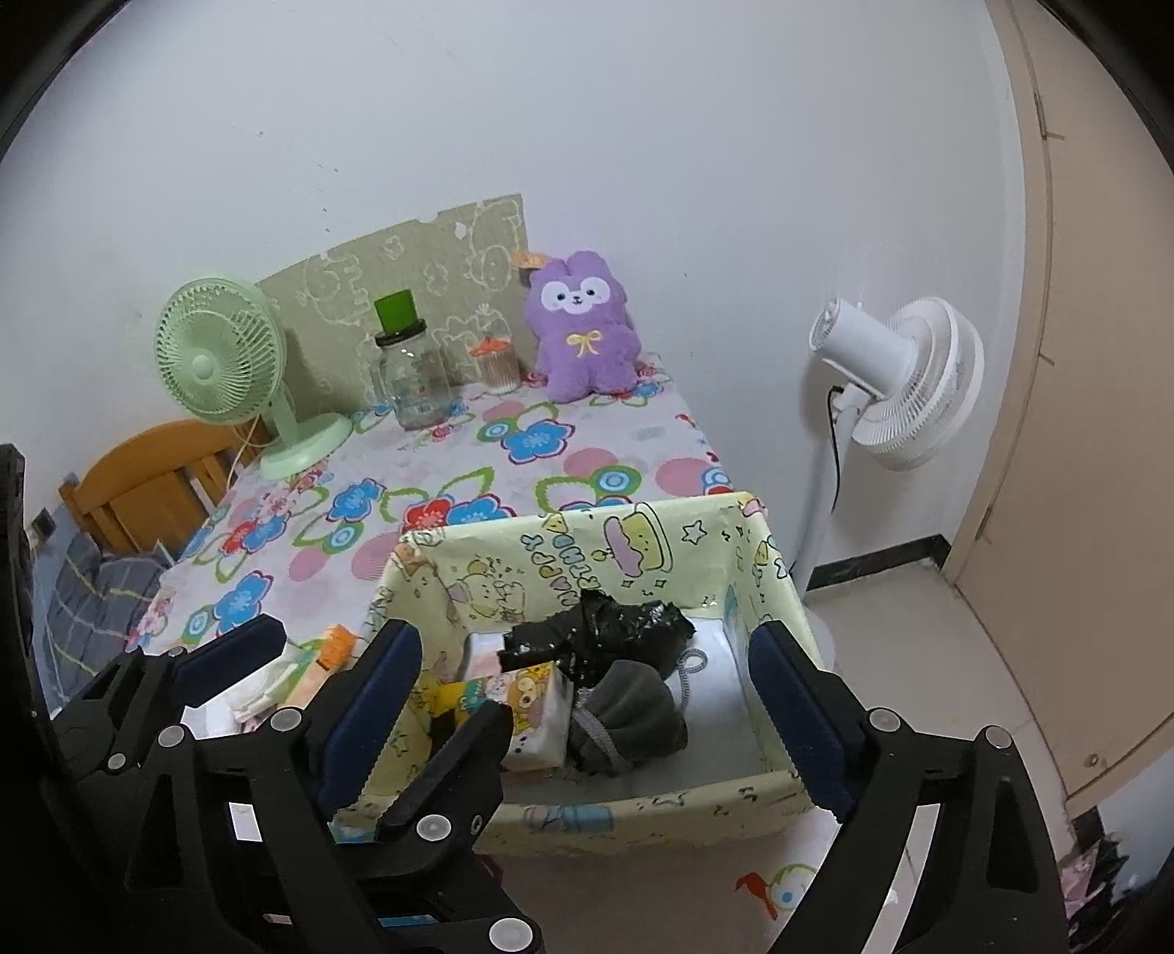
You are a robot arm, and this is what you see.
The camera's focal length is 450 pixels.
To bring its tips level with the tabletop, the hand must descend 5 inches.
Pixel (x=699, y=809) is 4 inches above the tabletop.
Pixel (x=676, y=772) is 0 inches above the tabletop.
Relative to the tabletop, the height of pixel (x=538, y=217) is 10 inches.
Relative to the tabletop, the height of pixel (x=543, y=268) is 7 inches.
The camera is 9 inches above the tabletop.
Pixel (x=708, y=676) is 0 inches above the tabletop.
